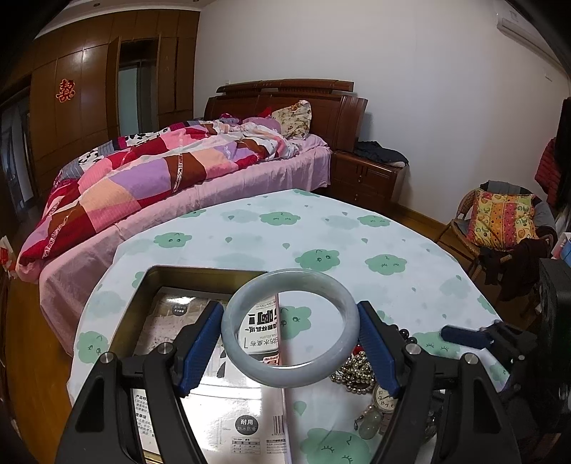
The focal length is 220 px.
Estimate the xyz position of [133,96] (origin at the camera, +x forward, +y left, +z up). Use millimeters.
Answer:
(2315, 2573, 2488)

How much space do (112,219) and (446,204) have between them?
215.7 centimetres

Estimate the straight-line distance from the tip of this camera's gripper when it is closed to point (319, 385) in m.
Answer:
0.11

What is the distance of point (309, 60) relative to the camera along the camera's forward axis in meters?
1.53

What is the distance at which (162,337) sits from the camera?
0.19 metres

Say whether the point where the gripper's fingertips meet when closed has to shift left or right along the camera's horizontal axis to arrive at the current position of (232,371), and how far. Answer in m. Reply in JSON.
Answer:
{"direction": "left", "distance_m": 0.051}

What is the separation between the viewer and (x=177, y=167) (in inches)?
32.26

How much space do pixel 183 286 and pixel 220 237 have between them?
0.396 ft

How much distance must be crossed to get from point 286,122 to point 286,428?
72.02 inches

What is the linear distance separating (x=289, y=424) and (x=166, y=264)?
0.26 m

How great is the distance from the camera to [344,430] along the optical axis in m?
0.13

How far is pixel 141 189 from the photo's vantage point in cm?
68.7

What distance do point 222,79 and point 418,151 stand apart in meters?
2.55

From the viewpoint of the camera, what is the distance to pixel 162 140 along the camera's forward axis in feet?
3.21

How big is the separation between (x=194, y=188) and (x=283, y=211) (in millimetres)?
629

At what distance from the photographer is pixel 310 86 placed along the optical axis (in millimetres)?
1560

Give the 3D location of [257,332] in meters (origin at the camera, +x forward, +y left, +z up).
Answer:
(0.213, 0.031, -0.089)

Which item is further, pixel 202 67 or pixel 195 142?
pixel 202 67

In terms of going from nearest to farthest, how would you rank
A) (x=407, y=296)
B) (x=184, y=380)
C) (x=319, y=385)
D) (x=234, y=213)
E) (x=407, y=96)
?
1. (x=184, y=380)
2. (x=319, y=385)
3. (x=407, y=296)
4. (x=234, y=213)
5. (x=407, y=96)

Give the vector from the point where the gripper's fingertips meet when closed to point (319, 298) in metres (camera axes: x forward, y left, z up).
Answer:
(0.130, -0.038, -0.029)

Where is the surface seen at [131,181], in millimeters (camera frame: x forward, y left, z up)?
(665, 606, 250)

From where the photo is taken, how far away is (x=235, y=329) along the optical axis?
0.10 meters

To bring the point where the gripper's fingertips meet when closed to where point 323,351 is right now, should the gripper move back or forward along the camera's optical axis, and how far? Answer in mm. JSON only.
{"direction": "forward", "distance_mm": 73}

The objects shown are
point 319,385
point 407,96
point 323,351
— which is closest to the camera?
point 319,385

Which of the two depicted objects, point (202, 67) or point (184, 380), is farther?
point (202, 67)

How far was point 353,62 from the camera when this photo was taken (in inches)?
52.74

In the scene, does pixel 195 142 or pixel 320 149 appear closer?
pixel 195 142
